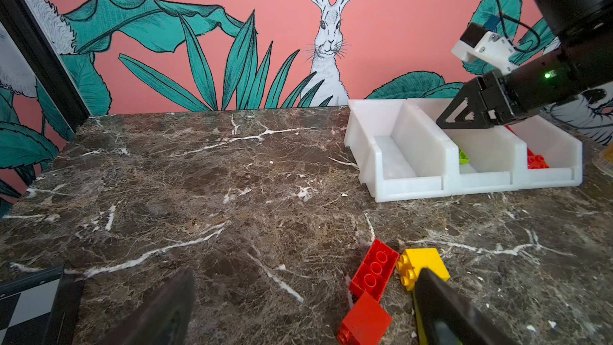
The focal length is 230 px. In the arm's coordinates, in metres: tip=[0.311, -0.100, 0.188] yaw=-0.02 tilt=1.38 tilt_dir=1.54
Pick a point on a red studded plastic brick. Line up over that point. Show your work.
Red studded plastic brick: at (370, 279)
Spot straight below the gripper: below the image
Gap right in the image ≈ 0.086 m
Gap up in the image ≈ 0.072 m
Image right, in the arm's axes = (cos(yaw), sin(yaw)) = (cos(-0.02), sin(-0.02)) = (1.000, -0.020)
Image up, in the arm's axes = (-sin(yaw), cos(yaw)) = (0.020, 1.000)
Move = gap right × image right + gap up × image up = 0.086 × (1.000, -0.020) + 0.072 × (0.020, 1.000) = (0.087, 0.070) m
Target = tip + move = (0.311, -0.100) + (0.087, 0.070) = (0.398, -0.030) m
Length of the move = √(0.087² + 0.070²) = 0.112 m
Lined up to begin with (within 0.02 m)? 0.112 ≥ 0.02, so no
